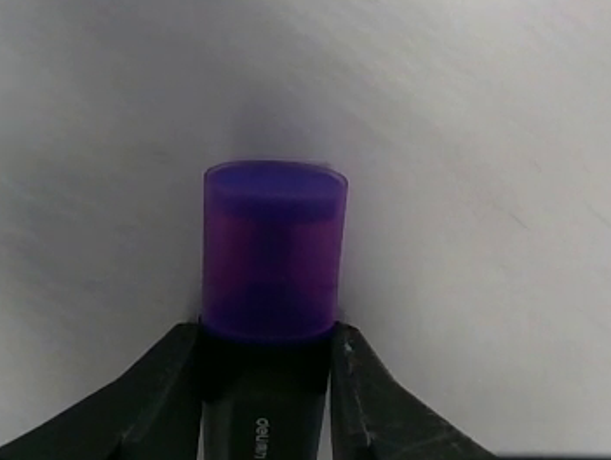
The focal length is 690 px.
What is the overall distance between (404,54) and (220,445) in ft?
0.30

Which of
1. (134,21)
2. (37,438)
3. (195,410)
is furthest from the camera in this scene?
(195,410)

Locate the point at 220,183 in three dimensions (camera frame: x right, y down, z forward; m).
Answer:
(-0.015, -0.008, 0.123)

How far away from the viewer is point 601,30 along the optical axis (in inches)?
4.88

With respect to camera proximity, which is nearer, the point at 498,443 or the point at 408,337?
the point at 408,337

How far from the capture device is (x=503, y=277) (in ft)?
0.49

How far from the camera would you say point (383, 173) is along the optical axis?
5.30 inches

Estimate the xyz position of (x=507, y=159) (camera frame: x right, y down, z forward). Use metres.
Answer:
(0.040, -0.014, 0.135)

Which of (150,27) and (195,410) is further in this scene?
(195,410)

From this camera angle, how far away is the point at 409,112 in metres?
0.13

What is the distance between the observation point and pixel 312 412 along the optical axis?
0.15m

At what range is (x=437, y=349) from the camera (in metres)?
0.16

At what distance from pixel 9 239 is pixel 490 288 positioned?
0.334 ft

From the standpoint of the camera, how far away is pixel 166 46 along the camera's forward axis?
119mm

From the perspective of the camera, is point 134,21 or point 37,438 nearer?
point 37,438

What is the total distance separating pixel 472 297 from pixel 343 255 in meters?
0.03

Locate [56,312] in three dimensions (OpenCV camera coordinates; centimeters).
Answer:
(-5.3, 1.8, 14.5)

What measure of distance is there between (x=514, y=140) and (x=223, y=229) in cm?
5.8

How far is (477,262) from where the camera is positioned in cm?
14.7

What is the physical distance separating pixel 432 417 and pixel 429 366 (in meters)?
0.07

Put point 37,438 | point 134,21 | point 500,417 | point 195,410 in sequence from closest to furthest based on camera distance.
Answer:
point 37,438 < point 134,21 < point 195,410 < point 500,417

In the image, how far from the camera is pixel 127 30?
0.12 meters

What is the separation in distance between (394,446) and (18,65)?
0.09m
